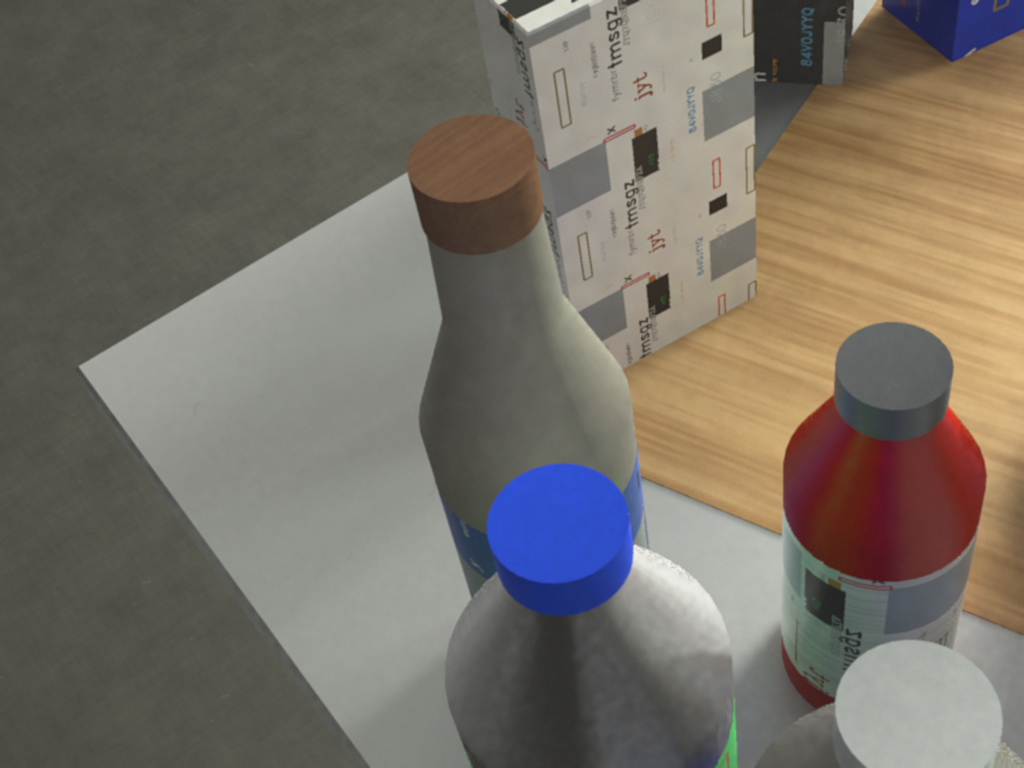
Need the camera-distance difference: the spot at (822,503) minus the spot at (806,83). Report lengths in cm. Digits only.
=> -28.1
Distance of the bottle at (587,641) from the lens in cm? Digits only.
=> 31.0
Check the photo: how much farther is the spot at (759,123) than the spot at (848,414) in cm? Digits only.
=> 29.0
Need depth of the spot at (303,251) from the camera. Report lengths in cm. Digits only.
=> 65.6
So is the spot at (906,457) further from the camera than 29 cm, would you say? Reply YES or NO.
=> YES.
